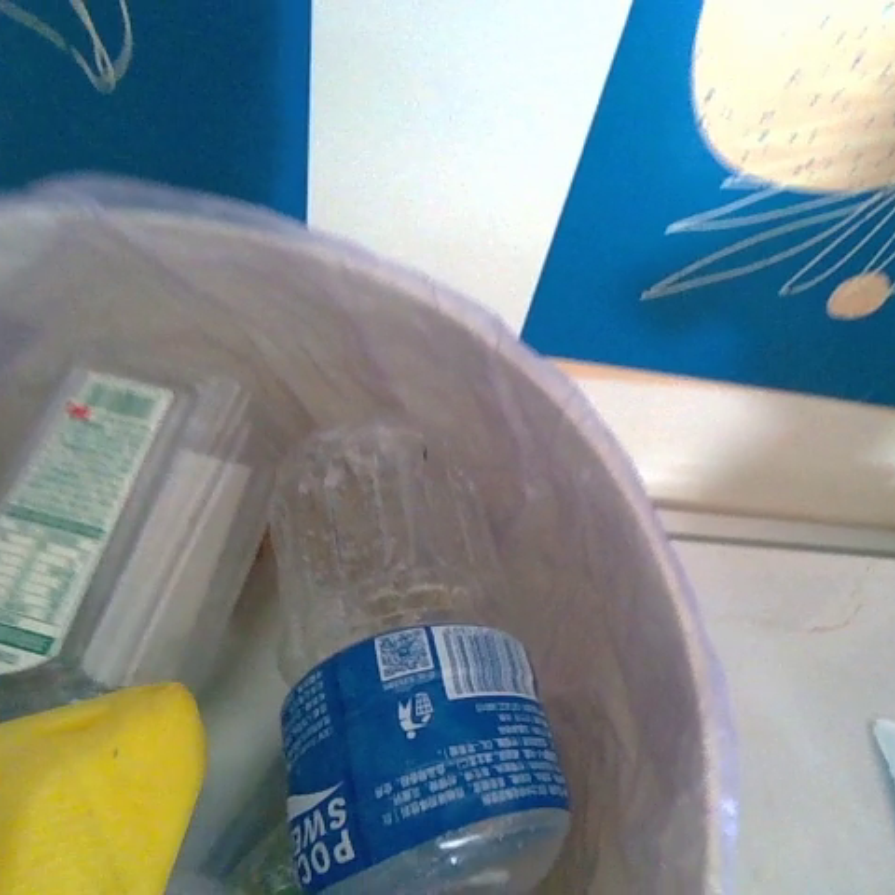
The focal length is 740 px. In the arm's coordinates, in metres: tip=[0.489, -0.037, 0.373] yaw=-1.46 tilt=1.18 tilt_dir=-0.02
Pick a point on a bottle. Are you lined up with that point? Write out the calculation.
Bottle: pixel (427, 787)
Where the gripper would land, going straight down: (465, 844)
Error right in the image: about -0.009 m
Error up in the image: about 0.010 m
Image right, in the arm's axes = (cos(yaw), sin(yaw)) = (cos(-1.46), sin(-1.46)) = (0.111, -0.994)
Image up, in the arm's axes = (-sin(yaw), cos(yaw)) = (0.994, 0.111)
Move = error right * image right + error up * image up = -0.009 * (0.111, -0.994) + 0.010 * (0.994, 0.111) = (0.009, 0.010) m
Target = tip + move = (0.489, -0.037) + (0.009, 0.010) = (0.498, -0.027) m
Length of the move = sqrt(0.009^2 + 0.010^2) = 0.013 m
Lined up (within 0.02 m)? 0.013 < 0.02, so yes
